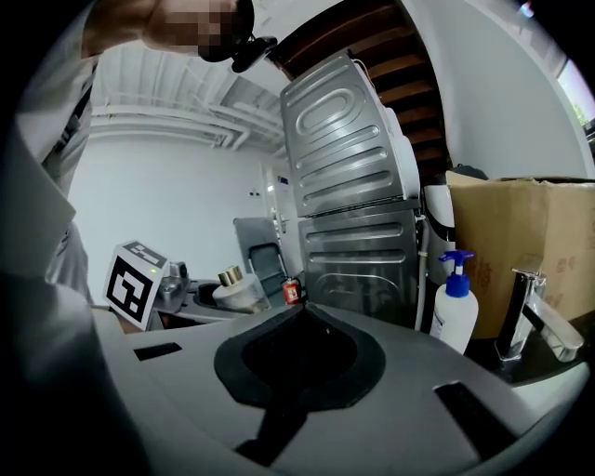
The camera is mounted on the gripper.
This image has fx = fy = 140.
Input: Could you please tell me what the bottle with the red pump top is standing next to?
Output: The pump top is actually blue, not red, and that bottle stands next to a cardboard box and a tap.
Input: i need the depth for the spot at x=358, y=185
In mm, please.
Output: The spot at x=358, y=185 sits about 475 millimetres away.
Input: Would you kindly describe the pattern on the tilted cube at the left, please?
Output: It has a black-and-white square marker pattern.
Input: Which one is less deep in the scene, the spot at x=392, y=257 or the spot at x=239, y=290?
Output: The spot at x=239, y=290 is closest.
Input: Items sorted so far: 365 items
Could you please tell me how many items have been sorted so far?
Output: 365 items
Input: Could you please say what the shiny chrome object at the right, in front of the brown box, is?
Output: It is a chrome tap.
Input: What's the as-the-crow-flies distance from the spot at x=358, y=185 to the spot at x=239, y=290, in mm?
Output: Around 495 millimetres.
